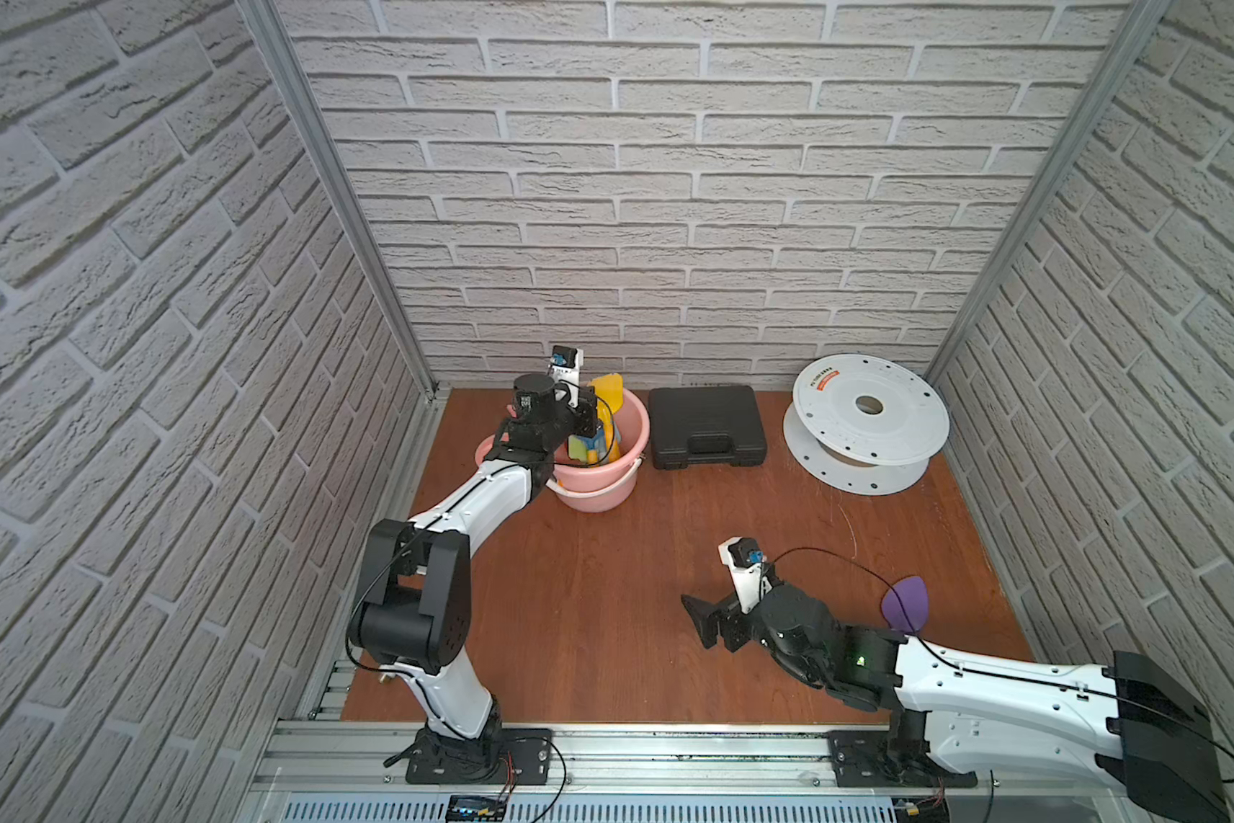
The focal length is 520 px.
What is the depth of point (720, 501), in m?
1.039
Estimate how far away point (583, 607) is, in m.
0.907
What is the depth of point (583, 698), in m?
0.811
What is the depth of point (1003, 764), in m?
0.569
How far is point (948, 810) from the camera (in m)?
0.721
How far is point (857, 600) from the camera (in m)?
0.917
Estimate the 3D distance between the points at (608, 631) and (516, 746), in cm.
21.1
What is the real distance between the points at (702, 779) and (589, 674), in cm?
22.2
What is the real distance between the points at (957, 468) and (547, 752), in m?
0.996
